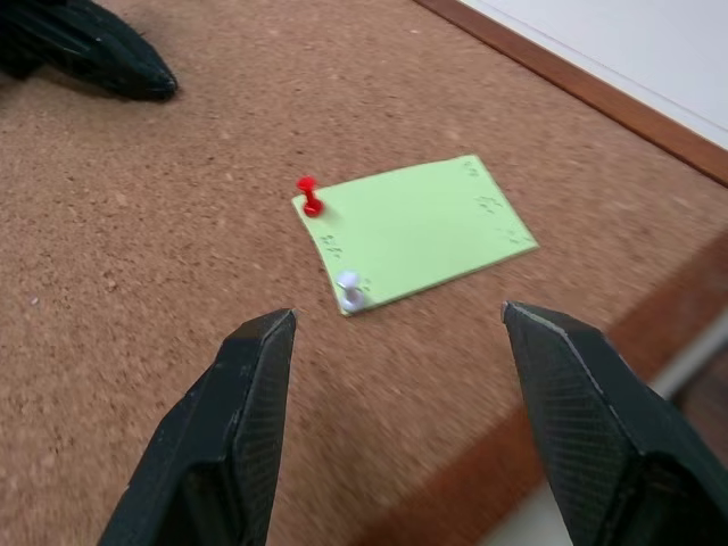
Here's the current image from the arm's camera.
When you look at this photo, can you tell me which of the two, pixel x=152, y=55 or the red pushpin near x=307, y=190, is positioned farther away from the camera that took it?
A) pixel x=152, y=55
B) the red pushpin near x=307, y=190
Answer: A
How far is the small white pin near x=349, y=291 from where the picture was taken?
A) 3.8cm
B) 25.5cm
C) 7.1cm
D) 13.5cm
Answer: D
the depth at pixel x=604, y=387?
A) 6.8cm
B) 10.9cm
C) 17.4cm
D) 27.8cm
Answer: A
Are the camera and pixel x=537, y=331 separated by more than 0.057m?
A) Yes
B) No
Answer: A
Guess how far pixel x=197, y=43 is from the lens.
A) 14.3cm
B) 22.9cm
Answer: B
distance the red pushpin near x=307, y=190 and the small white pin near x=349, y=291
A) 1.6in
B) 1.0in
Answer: A
